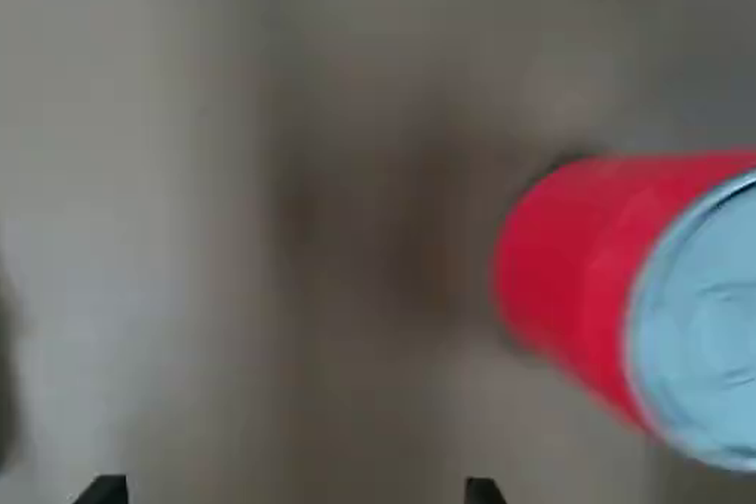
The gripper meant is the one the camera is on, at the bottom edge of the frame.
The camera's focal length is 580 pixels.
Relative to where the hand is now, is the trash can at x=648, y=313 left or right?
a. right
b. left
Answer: a
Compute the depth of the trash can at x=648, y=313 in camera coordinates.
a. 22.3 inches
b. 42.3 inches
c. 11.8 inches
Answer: c
